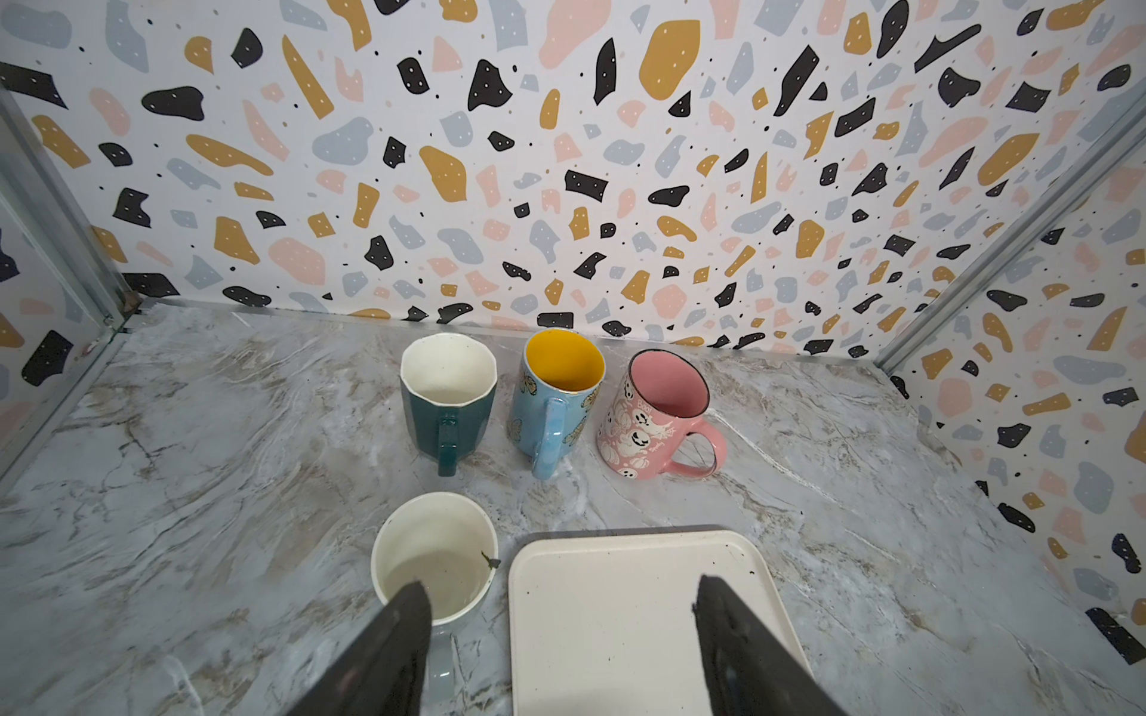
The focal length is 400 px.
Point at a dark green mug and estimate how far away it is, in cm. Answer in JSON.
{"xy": [447, 364], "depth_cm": 39.2}
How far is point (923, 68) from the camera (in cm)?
44.5
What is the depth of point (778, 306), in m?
0.66
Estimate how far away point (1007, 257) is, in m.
0.63
